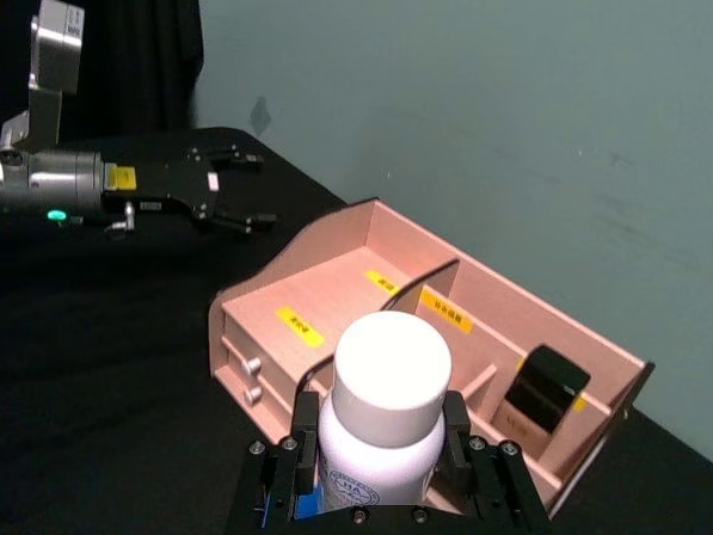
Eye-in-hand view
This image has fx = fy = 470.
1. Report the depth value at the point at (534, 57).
471 mm
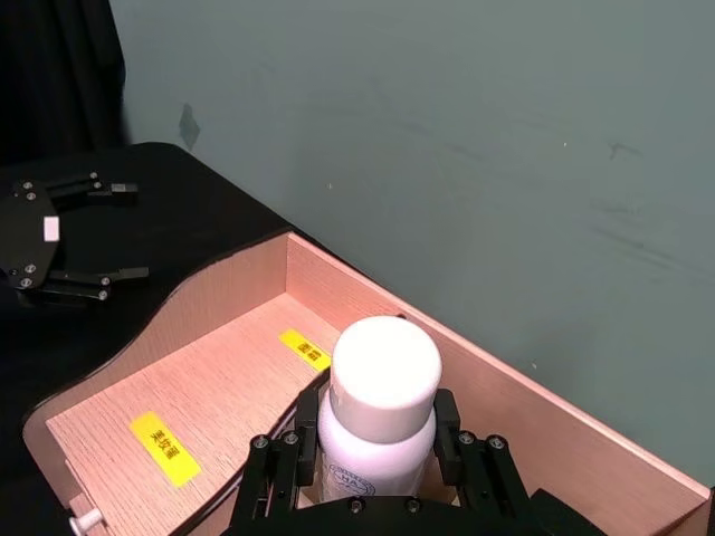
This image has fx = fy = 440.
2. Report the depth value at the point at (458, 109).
369 mm
